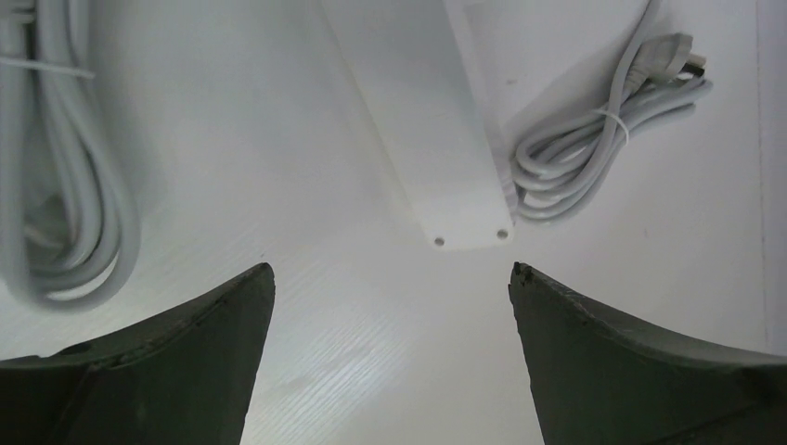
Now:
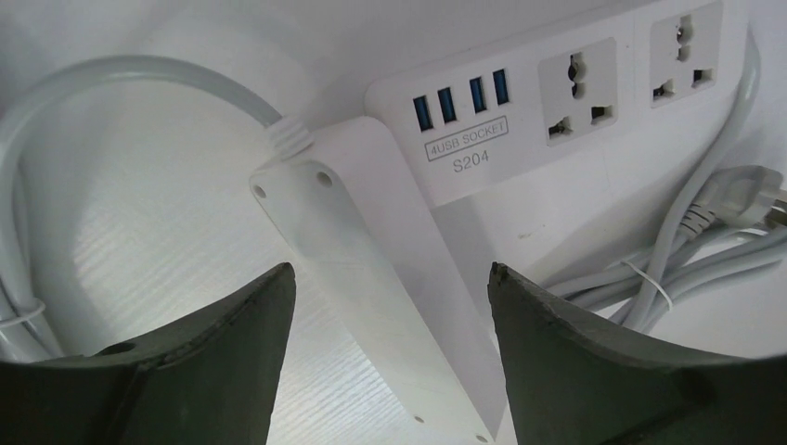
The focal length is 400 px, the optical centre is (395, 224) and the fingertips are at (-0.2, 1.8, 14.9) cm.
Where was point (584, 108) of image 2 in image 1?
out of view
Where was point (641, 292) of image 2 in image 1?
[604, 130]
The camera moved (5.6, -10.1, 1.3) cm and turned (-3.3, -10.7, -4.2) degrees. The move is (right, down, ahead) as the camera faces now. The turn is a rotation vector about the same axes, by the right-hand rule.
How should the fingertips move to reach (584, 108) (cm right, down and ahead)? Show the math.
In image 1: out of view, so can't triangulate
Estimated depth ≈ 15.8 cm
Right of the camera = (x - centre x) × depth / focal length = (584 - 395) × 15.8 / 400 = 7.5 cm
Down from the camera = (y - centre y) × depth / focal length = (108 - 224) × 15.8 / 400 = -4.6 cm
Offset = (right, down, depth) - fingertips = (7.5, -4.6, 15.8) - (-0.2, 1.8, 14.9) = (7.7, -6.4, 0.9) cm
Between the fingers? no
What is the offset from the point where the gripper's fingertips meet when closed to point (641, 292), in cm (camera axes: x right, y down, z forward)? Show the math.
In image 1: (604, 130)
Lens distortion: small
With the camera's turn undone = (604, 130) rotated by (3.3, 10.7, 4.2) degrees = (724, 112)
Shift in y = 112 - 292 = -180 px
Pixels from centre = 112 - 224 = -112 px
Depth = (focal length × move down - pixels from centre × move ahead) / shift = (400 × (-10.1) - (-112) × 1.3) / (-180) = (-4040 - (-145.6)) / (-180) = -3894.4 / (-180) = 21.6 cm
Right of the camera = (x - centre x) × depth / focal length = (641 - 395) × 21.6 / 400 = 13.3 cm
Down from the camera = (y - centre y) × depth / focal length = (292 - 224) × 21.6 / 400 = 3.7 cm
Offset = (right, down, depth) - fingertips = (13.3, 3.7, 21.6) - (-0.2, 1.8, 14.9) = (13.5, 1.9, 6.7) cm
Between the fingers? no
